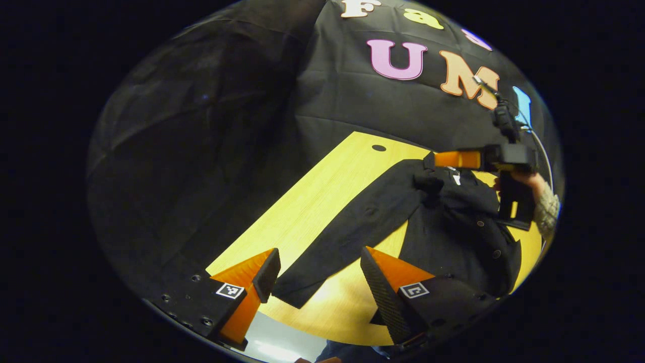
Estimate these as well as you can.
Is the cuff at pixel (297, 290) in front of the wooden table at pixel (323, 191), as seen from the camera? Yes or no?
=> yes
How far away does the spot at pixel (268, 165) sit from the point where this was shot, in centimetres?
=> It's about 75.4 cm away.
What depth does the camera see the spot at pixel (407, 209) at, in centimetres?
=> Looks like 27.4 cm.
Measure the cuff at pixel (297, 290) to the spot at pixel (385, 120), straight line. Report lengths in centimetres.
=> Straight line: 83.9 cm.
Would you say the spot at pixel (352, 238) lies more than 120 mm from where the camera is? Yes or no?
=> yes
